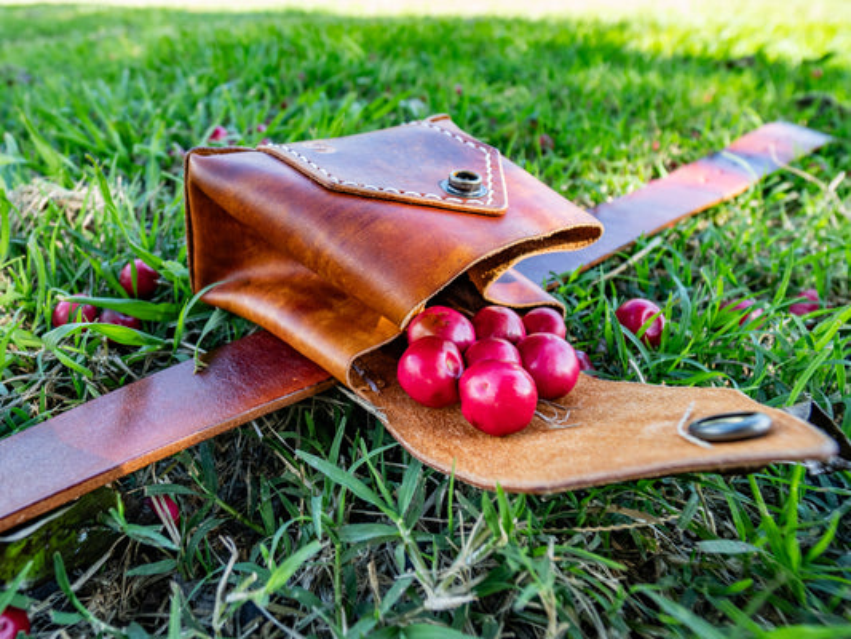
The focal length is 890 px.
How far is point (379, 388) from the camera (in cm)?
25.7
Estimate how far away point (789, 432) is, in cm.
19.9
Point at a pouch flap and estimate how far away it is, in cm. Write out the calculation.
Pixel: (404, 166)
Edges: (257, 147), (503, 179)
Size in pixels = √((503 - 257)² + (179 - 147)²) = 248 px
True size ≈ 7.8 cm
Distance = focal length × true size / size in pixels = 890 × 7.8 / 248 = 28.0 cm
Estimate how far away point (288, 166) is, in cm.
27.4
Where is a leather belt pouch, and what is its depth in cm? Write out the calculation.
Pixel: (425, 251)
Edges: (190, 155), (827, 457)
Size in pixels = √((827 - 190)² + (457 - 155)²) = 705 px
True size ≈ 20.5 cm
Distance = focal length × true size / size in pixels = 890 × 20.5 / 705 = 25.9 cm
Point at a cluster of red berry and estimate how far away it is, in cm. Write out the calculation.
Pixel: (489, 363)
Edges: (399, 361), (588, 366)
Size in pixels = √((588 - 399)² + (366 - 361)²) = 189 px
True size ≈ 5.2 cm
Distance = focal length × true size / size in pixels = 890 × 5.2 / 189 = 24.5 cm
